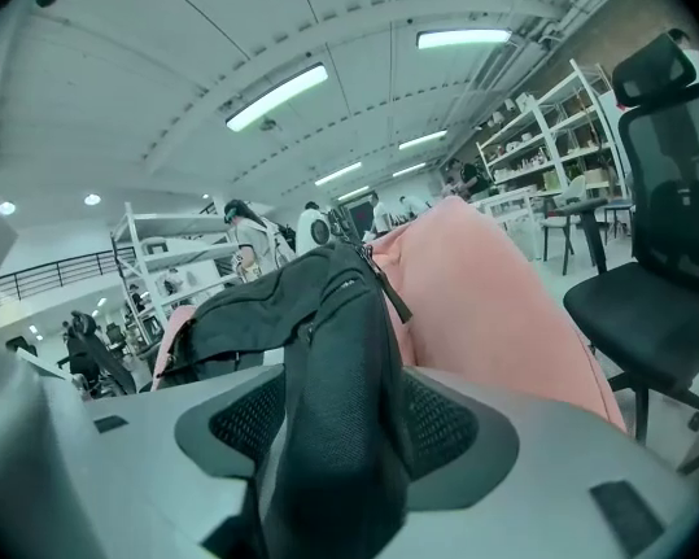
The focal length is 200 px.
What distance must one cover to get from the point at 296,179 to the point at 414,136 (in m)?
3.372

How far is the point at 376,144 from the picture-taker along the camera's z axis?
14.108ft

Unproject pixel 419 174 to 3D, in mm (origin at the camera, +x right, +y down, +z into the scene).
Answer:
(2242, -3314, 5602)

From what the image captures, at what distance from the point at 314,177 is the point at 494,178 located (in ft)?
14.854

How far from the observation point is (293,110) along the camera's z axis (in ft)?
7.350

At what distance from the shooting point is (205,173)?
2707 mm

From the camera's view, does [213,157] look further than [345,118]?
No

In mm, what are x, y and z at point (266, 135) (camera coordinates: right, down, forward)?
(-1318, -2323, 2568)

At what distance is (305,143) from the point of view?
325.6cm

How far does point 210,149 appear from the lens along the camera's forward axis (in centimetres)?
221.8

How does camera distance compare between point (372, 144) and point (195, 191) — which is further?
point (372, 144)

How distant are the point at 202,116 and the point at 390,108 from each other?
10.246 feet

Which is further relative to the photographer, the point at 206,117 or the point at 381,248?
the point at 206,117

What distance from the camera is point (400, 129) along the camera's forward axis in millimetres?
3788

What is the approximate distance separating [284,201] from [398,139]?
3767mm

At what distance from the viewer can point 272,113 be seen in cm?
212.4

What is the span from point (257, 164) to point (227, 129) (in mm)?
1309

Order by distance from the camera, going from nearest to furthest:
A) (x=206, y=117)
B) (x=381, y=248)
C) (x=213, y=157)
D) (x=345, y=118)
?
(x=381, y=248), (x=206, y=117), (x=213, y=157), (x=345, y=118)

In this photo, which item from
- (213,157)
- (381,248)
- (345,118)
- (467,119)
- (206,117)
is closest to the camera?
(381,248)

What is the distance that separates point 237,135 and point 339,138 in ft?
6.751

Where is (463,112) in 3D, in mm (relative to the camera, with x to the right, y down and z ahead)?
(2745, -3924, 3414)

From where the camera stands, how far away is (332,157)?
14.047ft

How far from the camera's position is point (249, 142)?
8.281 ft
